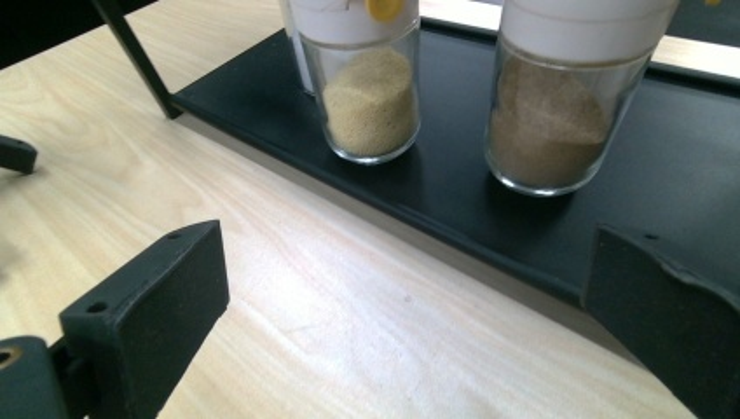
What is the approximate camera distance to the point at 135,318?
61 mm

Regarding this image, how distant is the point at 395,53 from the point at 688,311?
0.15 m

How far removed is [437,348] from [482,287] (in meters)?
0.04

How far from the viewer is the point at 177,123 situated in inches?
11.22

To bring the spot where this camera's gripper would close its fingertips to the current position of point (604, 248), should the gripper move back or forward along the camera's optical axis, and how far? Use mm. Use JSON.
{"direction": "back", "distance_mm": 25}

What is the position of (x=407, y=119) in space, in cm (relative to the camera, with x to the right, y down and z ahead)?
(2.1, -5.0, 21.2)

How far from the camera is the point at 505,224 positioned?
0.19m

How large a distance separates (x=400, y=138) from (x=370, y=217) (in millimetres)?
48

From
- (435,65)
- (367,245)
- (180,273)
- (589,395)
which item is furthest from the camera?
(435,65)

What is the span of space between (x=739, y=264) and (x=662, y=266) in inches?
5.33

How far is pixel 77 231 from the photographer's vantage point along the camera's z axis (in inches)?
8.76

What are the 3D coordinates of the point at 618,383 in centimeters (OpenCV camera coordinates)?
(9.6, 6.7, 14.6)

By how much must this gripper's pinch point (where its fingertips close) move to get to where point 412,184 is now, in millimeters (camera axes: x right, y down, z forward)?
(15, -20, 97)

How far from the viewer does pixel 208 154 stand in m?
0.26

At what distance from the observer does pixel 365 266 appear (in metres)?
0.19

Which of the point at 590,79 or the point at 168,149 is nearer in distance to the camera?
the point at 590,79

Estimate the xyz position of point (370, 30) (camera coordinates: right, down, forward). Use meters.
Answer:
(0.001, -0.080, 0.170)

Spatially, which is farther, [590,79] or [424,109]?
[424,109]

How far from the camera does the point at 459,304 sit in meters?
0.17

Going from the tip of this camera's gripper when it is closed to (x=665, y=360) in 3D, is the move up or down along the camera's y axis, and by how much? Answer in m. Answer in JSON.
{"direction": "down", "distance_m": 0.023}

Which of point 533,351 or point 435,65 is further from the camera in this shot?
point 435,65

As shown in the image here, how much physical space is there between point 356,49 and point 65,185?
0.710ft

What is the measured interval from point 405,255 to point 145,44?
14.20 inches

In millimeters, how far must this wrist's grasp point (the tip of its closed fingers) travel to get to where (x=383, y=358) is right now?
74

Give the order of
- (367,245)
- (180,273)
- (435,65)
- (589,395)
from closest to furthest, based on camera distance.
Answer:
(180,273) < (589,395) < (367,245) < (435,65)

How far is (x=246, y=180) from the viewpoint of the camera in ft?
0.78

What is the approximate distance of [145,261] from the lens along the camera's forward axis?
0.07m
